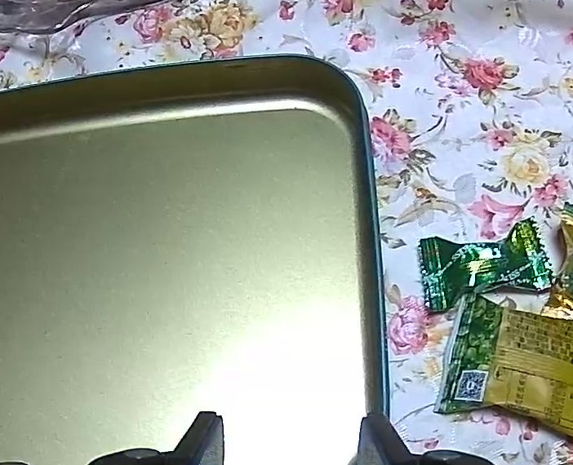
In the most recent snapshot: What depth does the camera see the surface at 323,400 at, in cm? about 23.7 centimetres
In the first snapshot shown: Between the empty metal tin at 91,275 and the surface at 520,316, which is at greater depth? the empty metal tin at 91,275
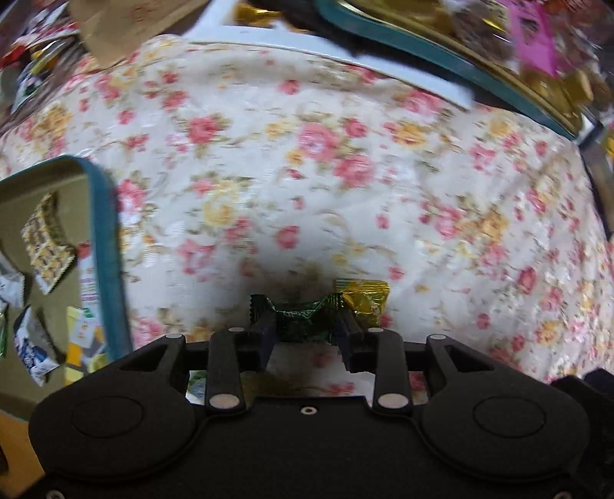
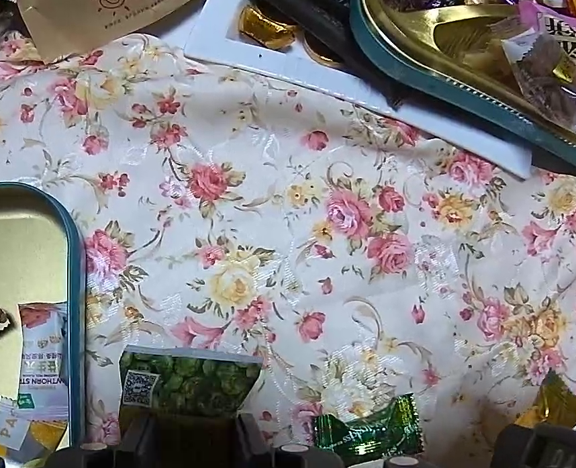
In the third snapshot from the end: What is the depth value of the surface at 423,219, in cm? about 27.3 centimetres
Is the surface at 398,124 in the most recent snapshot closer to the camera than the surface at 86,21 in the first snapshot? yes
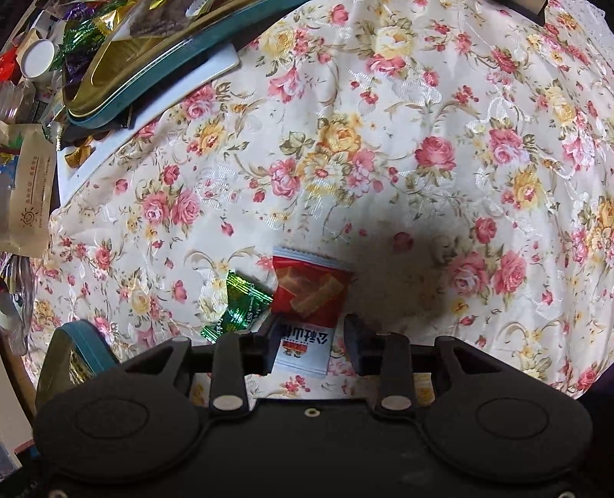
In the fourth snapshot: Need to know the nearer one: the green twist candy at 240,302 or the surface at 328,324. the surface at 328,324
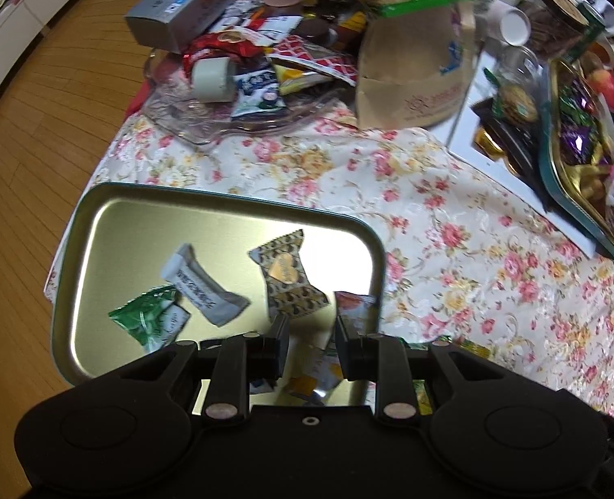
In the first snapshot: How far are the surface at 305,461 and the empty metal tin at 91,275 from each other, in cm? about 13.3 centimetres
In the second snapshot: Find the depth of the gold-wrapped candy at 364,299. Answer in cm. about 16.0 centimetres
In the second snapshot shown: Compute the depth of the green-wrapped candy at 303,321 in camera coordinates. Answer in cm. about 15.1 centimetres
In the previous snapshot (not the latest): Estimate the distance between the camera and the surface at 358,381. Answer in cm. about 16.9 centimetres
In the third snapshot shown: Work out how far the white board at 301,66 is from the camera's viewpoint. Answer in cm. about 28.7 centimetres
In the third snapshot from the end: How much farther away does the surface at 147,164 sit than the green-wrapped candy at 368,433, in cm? about 3.6 centimetres
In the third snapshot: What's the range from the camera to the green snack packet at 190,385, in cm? about 14.6 centimetres
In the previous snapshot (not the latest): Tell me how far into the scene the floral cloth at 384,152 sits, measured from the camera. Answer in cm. about 15.8 centimetres
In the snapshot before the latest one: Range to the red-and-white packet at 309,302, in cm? about 14.5 centimetres
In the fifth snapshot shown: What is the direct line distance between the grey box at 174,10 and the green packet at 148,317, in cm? about 30.2 centimetres
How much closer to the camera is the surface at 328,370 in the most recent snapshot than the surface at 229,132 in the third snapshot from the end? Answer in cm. 4.0 centimetres
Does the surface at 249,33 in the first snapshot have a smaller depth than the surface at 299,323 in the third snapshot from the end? no
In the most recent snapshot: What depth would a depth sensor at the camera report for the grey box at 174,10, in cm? about 21.6 centimetres
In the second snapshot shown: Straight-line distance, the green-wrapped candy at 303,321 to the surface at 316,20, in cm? about 20.4 centimetres
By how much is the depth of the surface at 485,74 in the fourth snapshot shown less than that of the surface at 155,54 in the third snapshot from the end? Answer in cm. 13.1 centimetres
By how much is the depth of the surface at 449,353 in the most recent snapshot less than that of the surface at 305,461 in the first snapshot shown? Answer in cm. 14.3 centimetres
